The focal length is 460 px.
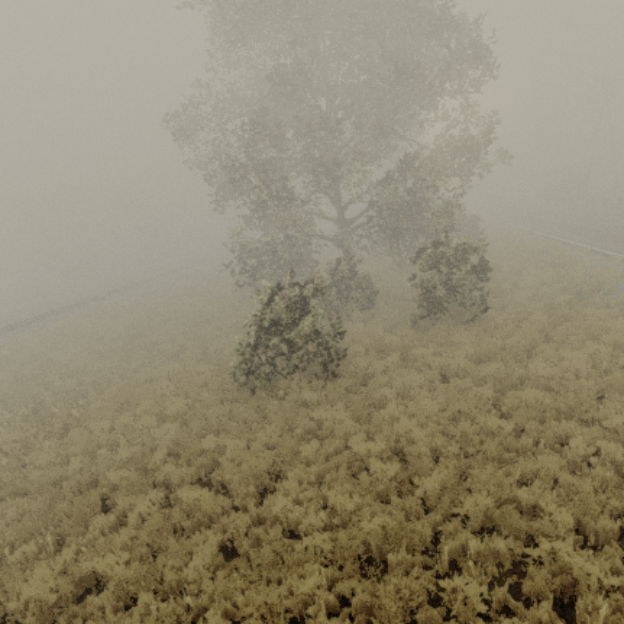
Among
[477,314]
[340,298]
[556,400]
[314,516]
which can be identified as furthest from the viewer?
[340,298]

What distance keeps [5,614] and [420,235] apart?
1942 cm

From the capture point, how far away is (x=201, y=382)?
15.0 m

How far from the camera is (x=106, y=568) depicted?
6.48m

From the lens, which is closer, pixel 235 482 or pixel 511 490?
pixel 511 490

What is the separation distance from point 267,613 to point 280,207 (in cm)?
1843

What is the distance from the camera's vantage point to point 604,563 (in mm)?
5142

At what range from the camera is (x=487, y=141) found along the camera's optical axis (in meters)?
21.8

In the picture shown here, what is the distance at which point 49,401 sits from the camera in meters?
15.5

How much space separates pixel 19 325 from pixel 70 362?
16.0m

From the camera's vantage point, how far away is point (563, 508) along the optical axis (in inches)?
233

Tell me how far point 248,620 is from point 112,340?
2086 cm

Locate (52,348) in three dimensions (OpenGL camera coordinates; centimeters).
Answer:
(-1391, -207, -2487)

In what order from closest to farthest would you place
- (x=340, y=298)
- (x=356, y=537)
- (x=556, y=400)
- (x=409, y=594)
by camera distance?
(x=409, y=594)
(x=356, y=537)
(x=556, y=400)
(x=340, y=298)

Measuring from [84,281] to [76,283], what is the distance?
2.09m

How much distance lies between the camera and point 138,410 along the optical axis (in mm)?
12987

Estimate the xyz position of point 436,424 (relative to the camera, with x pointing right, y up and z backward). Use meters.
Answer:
(2.55, -2.34, -9.25)

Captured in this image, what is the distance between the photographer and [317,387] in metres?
12.4

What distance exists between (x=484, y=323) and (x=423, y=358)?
2.15m

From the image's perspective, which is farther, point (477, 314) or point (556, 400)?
point (477, 314)

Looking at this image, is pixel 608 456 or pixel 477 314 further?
pixel 477 314
